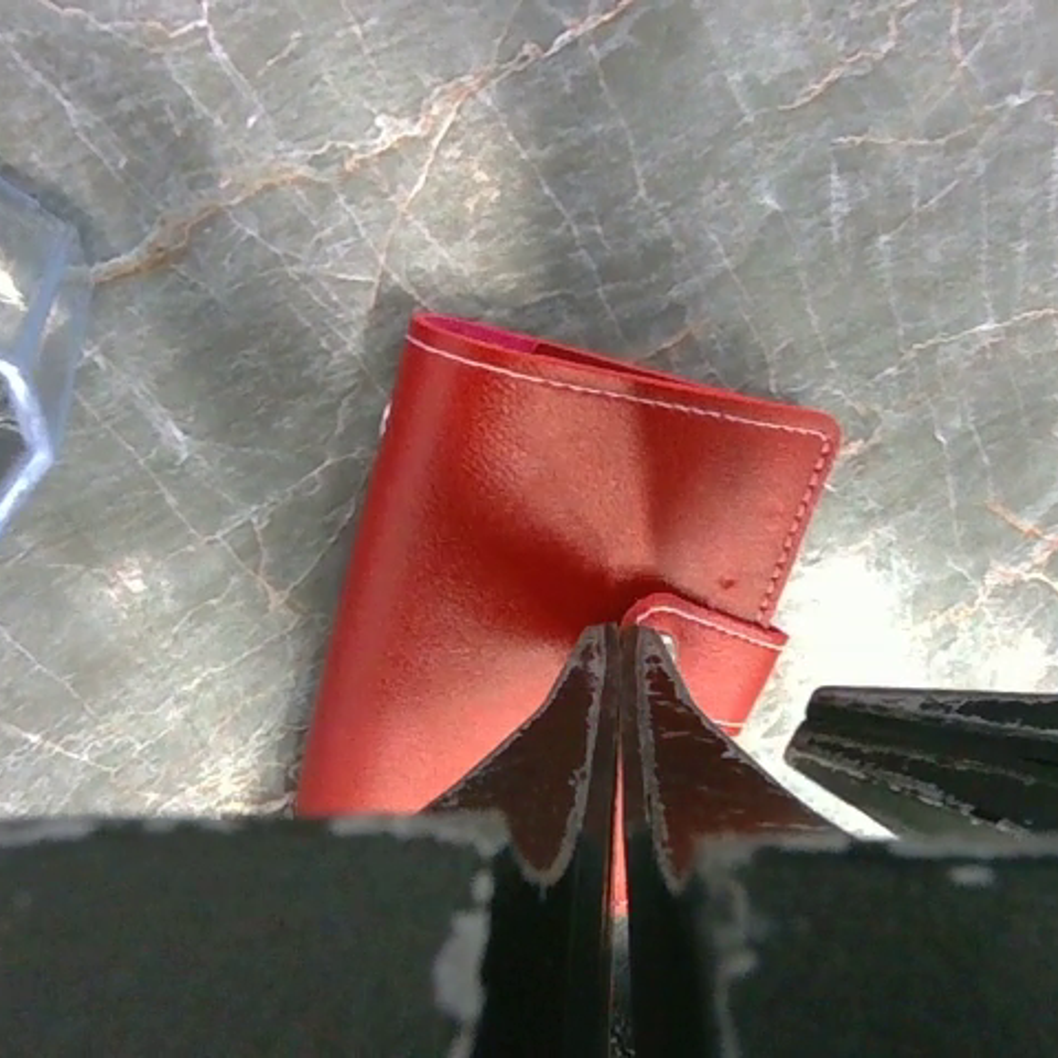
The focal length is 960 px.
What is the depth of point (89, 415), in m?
0.13
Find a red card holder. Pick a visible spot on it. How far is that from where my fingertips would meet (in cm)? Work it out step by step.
Where the fingertips would meet: pixel (621, 651), depth ≈ 14.9 cm
Red card holder: pixel (596, 490), depth ≈ 14.7 cm
Forward = object depth - fingertip depth = 14.7 - 14.9 = -0.2 cm
Right of the fingertips ≈ -0.4 cm
Down from the fingertips ≈ -2.5 cm
Total distance = sqrt(forward^2 + right^2 + down^2) = sqrt((-0.2)^2 + (-0.4)^2 + (-2.5)^2) = 2.5 cm
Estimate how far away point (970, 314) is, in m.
0.18
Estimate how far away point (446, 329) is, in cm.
13.5
